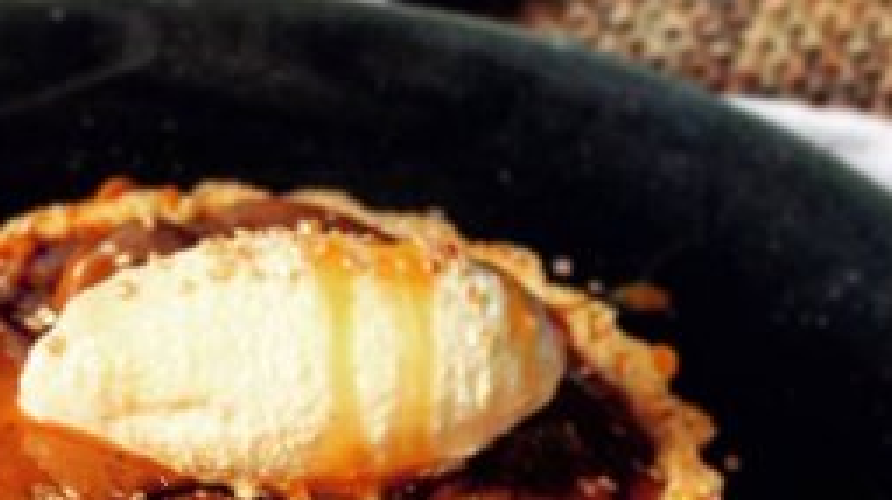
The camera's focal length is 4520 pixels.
Prompt: the scoop of ice cream, width
(Unit: inches)
Response: 1.2 inches

Prompt: how long is the thing, the scoop of ice cream
(Unit: inches)
Response: 2.4 inches

